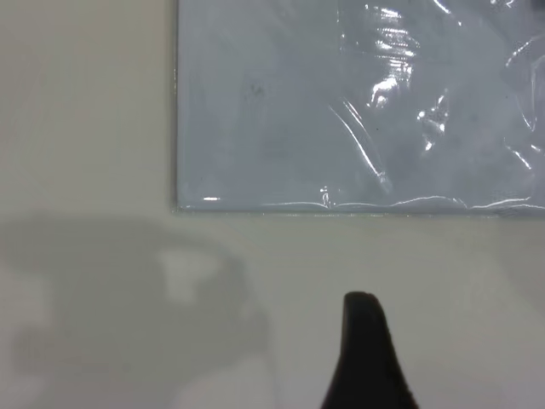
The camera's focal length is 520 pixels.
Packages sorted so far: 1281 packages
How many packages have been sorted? 1281 packages have been sorted so far.
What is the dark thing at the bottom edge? a black gripper finger
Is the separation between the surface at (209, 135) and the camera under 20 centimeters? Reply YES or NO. NO
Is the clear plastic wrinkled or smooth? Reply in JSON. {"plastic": "wrinkled"}
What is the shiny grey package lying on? a pale, plain surface
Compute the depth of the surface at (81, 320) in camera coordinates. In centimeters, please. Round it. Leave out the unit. 32
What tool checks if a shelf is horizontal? a spirit level
